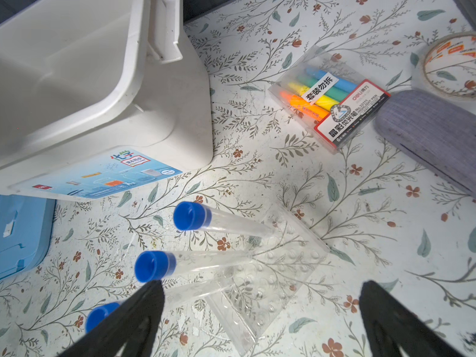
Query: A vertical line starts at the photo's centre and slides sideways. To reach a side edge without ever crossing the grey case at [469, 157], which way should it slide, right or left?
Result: left
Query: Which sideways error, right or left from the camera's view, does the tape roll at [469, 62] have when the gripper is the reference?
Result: right
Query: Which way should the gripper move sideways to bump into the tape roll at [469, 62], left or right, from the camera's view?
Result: right
